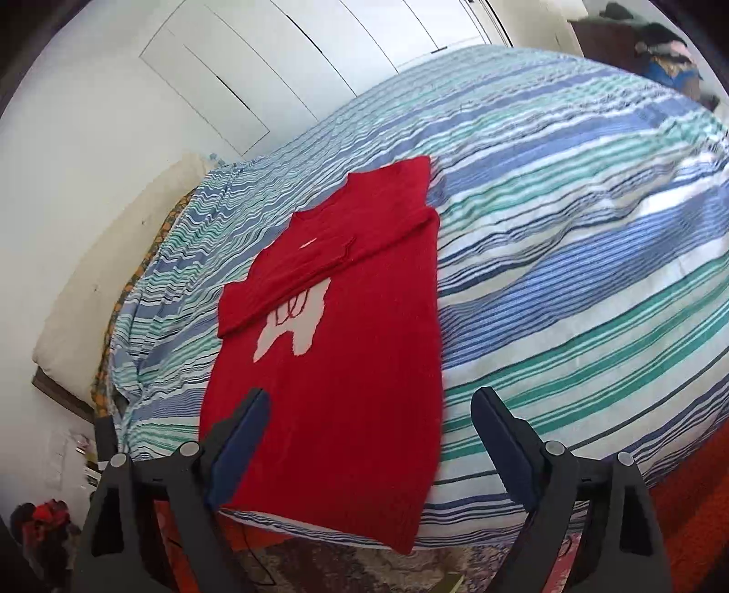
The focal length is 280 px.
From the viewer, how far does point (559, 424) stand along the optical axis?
0.395 feet

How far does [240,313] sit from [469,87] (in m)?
0.713

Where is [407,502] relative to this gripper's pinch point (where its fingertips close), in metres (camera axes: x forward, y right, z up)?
(0.020, 0.024, -0.086)

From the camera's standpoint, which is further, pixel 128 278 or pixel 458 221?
pixel 128 278

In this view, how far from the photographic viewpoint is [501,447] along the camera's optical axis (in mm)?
76

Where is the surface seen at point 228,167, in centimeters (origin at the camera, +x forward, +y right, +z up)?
(133.0, -81.3, 84.5)

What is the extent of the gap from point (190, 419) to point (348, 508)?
13.58 inches

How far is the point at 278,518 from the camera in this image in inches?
8.07

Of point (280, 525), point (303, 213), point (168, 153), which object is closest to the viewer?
point (280, 525)

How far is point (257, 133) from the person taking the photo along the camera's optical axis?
1.979 metres

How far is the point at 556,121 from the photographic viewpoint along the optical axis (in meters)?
0.256

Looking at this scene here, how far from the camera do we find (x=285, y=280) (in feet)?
1.219

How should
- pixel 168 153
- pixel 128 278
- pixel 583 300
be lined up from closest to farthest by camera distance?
pixel 583 300 < pixel 128 278 < pixel 168 153

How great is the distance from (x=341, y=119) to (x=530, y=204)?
3.609 ft

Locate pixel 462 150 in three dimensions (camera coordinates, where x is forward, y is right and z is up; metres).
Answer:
(0.332, 0.133, 0.227)

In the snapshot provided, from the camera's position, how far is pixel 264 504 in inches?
8.50

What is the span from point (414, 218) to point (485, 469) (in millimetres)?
258

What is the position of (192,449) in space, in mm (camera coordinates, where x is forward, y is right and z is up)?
(66, -54, -42)

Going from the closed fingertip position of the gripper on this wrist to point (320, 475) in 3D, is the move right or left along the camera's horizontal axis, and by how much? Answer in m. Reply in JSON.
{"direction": "left", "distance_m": 0.039}

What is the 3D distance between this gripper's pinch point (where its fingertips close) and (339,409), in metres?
0.103

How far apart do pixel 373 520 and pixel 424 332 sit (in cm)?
14.6

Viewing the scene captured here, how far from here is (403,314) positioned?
234 millimetres

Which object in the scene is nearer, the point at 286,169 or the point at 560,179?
the point at 560,179

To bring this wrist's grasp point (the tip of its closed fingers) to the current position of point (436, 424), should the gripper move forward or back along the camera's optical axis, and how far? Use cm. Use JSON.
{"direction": "forward", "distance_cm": 3.8}

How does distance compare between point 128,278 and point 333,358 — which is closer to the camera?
point 333,358

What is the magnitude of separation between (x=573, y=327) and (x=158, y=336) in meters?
0.981

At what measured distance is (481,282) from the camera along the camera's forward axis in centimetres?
21.0
